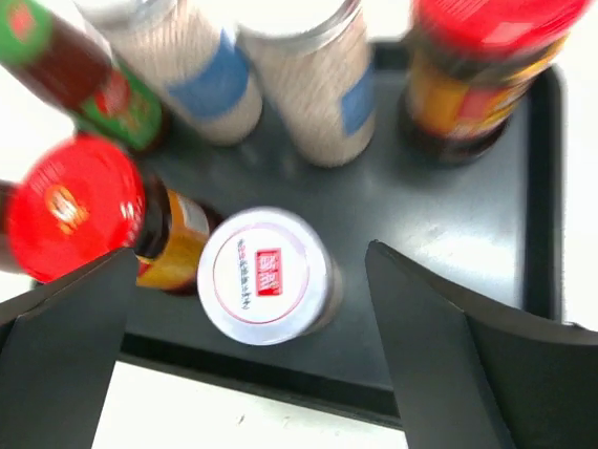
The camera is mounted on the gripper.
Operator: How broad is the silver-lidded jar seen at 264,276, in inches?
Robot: 2.4in.
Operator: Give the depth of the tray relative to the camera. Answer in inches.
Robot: 10.3in.
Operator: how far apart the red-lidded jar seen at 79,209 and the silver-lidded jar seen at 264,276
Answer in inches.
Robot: 3.4in.
